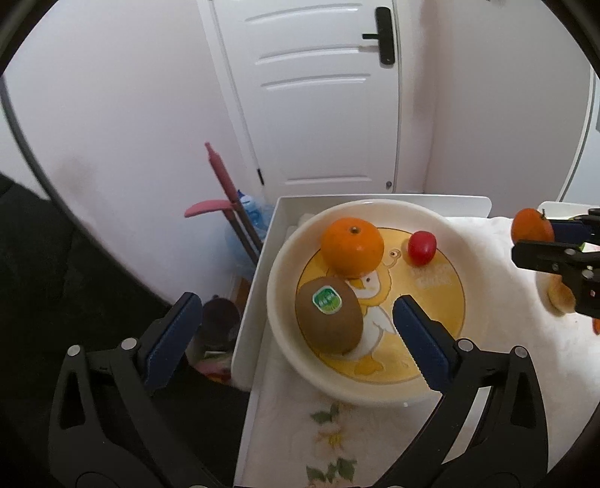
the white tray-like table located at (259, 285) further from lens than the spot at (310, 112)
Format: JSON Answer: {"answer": false}
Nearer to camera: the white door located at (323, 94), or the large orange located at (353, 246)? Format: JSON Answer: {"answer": "large orange"}
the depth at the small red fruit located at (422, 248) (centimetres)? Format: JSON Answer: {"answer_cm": 19.2}
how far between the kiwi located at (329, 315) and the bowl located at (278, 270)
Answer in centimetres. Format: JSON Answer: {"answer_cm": 6.1}
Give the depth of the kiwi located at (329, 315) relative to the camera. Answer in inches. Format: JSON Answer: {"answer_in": 5.9}
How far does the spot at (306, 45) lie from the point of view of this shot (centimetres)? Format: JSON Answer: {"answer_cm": 73.6}
